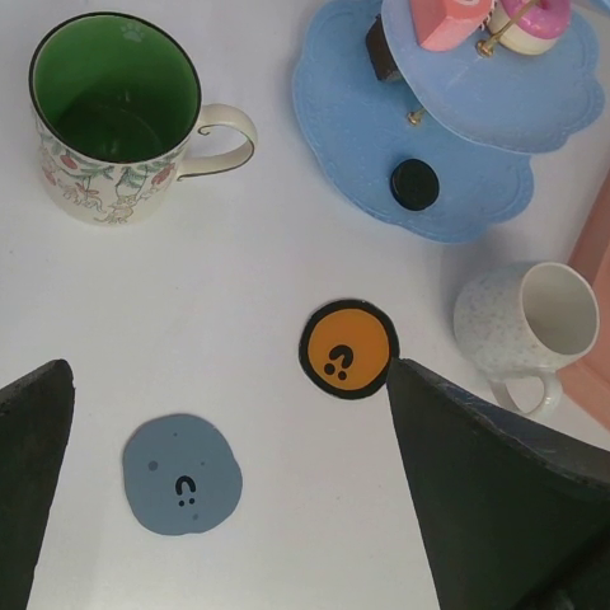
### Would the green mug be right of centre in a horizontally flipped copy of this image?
yes

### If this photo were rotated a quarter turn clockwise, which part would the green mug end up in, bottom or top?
top

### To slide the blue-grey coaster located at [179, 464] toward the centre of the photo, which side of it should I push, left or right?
left

